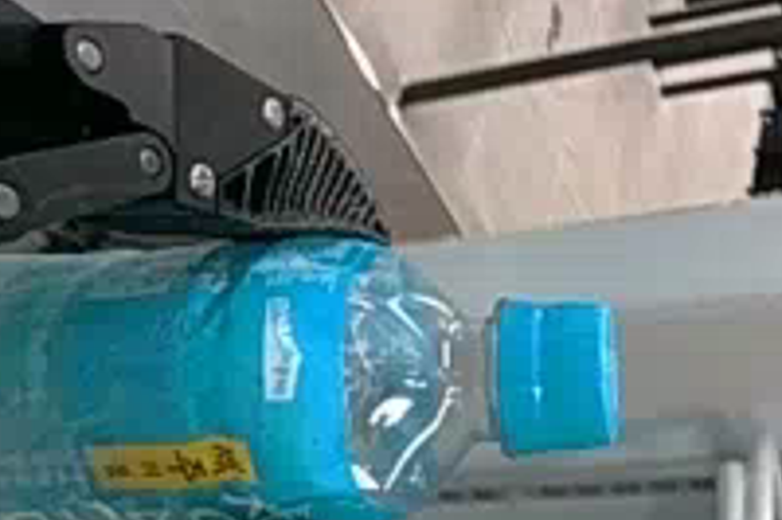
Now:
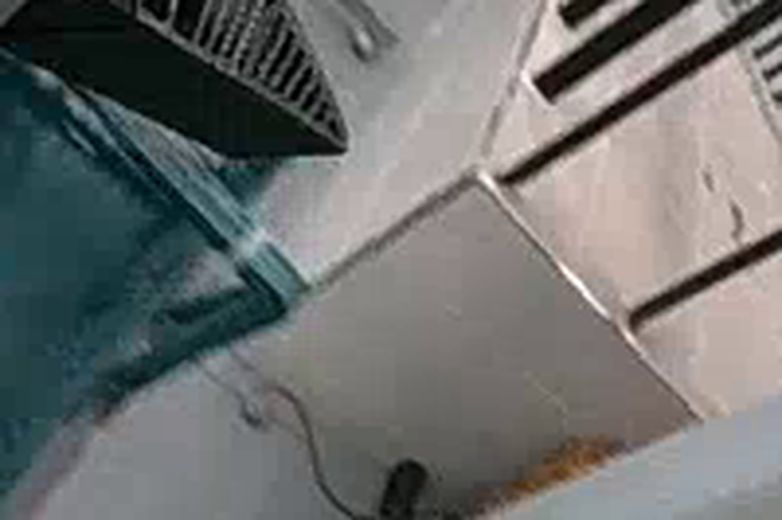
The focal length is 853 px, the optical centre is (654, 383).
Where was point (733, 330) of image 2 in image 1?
[517, 141]
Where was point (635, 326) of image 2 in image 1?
[406, 109]
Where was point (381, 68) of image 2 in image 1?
out of view
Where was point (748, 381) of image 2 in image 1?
[519, 198]
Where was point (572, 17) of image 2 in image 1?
out of view
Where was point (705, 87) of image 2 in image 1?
out of view
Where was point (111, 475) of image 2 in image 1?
out of view
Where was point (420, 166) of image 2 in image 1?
out of view
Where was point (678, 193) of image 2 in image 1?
out of view
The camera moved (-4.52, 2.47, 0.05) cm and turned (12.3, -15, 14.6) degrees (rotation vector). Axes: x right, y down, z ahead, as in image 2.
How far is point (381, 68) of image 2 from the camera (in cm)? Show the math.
Same point in image 1: out of view, so can't triangulate
Depth by eye ~ 185.0 cm
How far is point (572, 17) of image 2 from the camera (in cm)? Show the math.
Same point in image 1: out of view, so can't triangulate
Depth by eye ~ 152.0 cm
